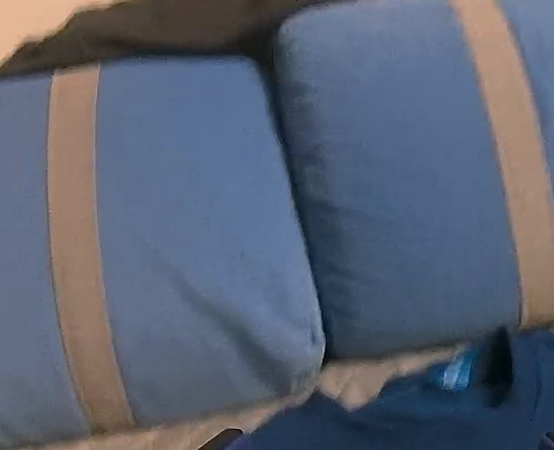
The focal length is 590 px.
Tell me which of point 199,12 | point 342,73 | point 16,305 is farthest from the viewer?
point 199,12

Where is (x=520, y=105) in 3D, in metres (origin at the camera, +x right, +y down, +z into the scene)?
(0.202, -0.107, 0.459)

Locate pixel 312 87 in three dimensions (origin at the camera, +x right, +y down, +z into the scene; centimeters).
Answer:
(2.6, -11.4, 47.7)

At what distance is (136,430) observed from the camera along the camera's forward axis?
45.7 centimetres

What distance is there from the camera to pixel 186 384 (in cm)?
44.4

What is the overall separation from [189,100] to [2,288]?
21.5 cm

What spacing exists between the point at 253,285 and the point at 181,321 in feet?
0.203

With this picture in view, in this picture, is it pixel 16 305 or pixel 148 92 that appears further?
pixel 148 92

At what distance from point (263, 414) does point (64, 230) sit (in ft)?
0.701

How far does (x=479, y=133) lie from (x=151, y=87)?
27.8 cm

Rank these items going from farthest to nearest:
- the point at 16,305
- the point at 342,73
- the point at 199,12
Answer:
the point at 199,12, the point at 342,73, the point at 16,305

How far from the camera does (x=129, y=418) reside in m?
0.450

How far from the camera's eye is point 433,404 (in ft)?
1.204

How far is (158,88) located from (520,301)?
355mm

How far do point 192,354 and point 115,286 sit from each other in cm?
7.9

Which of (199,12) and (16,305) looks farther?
(199,12)

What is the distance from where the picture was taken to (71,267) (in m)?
0.434

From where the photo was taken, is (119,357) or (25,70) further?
(25,70)

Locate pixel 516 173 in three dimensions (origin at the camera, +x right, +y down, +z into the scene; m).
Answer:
(0.195, -0.046, 0.453)

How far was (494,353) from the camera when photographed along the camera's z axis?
1.310ft

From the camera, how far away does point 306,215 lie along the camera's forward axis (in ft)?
1.572

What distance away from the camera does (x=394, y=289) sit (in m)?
0.458

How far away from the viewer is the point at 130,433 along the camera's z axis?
456mm
